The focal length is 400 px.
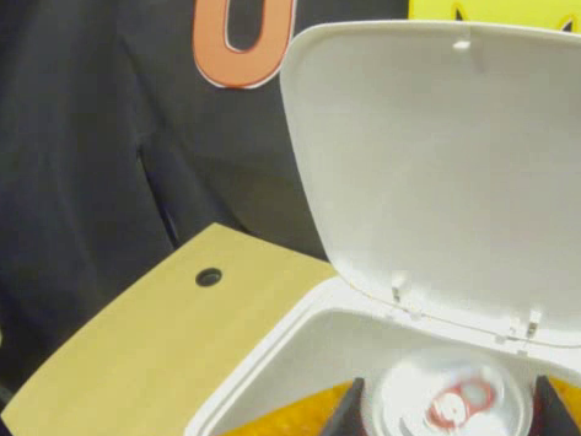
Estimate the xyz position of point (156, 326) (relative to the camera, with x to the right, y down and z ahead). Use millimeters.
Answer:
(-248, 199, 630)

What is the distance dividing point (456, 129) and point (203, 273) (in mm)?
653

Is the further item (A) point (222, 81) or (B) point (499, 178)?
(A) point (222, 81)

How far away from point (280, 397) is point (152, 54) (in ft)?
2.738

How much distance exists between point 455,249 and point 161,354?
54.6cm

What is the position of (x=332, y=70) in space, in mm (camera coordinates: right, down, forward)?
(14, -72, 162)

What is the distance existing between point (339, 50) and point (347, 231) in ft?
0.377

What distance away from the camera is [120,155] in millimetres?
935

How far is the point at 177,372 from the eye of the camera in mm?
539

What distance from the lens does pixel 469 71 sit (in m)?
0.122

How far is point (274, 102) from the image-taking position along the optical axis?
58.9 cm

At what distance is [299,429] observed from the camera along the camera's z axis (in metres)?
0.108

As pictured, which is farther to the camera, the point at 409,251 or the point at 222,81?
the point at 222,81

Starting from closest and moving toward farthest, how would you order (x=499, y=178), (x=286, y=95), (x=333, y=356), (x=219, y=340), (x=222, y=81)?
(x=499, y=178), (x=286, y=95), (x=333, y=356), (x=219, y=340), (x=222, y=81)

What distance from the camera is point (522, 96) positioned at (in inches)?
4.46

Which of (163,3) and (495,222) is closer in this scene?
(495,222)

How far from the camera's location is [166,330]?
2.028ft

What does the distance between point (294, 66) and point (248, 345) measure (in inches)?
19.12

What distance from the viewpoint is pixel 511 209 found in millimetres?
145

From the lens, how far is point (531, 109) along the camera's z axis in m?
0.114

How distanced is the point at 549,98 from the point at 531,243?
0.250 feet

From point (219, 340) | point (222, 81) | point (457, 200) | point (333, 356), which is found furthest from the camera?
point (222, 81)

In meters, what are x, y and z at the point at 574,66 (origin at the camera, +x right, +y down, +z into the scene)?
(0.086, -0.058, 0.094)
